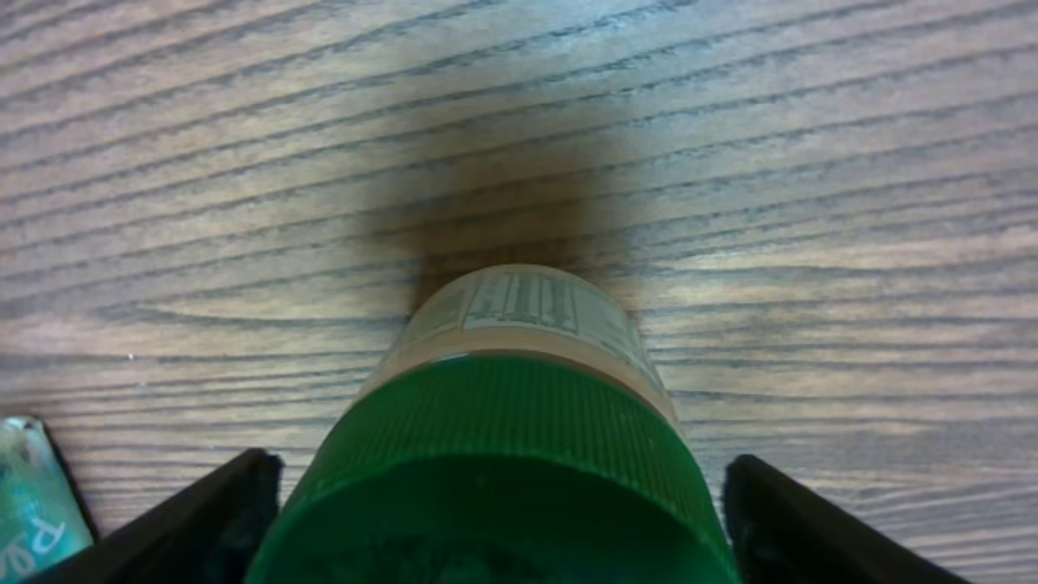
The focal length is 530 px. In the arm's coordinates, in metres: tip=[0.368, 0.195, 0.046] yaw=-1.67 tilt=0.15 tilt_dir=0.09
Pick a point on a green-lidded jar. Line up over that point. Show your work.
Green-lidded jar: at (503, 471)
Going straight down, the gripper lands at: (520, 364)
Gap right in the picture ≈ 0.000 m
Gap up in the picture ≈ 0.024 m, ignoring height (the point only appears below the landing spot because of the viewpoint)
Picture right, in the arm's axes = (cos(yaw), sin(yaw)) = (cos(-1.67), sin(-1.67)) = (-0.099, -0.995)
Picture up, in the arm's axes = (-sin(yaw), cos(yaw)) = (0.995, -0.099)
Move = gap right × picture right + gap up × picture up = 0.000 × (-0.099, -0.995) + 0.024 × (0.995, -0.099) = (0.024, -0.002) m
Target = tip + move = (0.368, 0.195) + (0.024, -0.002) = (0.392, 0.193) m
Length of the move = √(0.024² + (-0.002)²) = 0.024 m
Lined up before moving (within 0.02 m)? 0.024 ≥ 0.02, so no
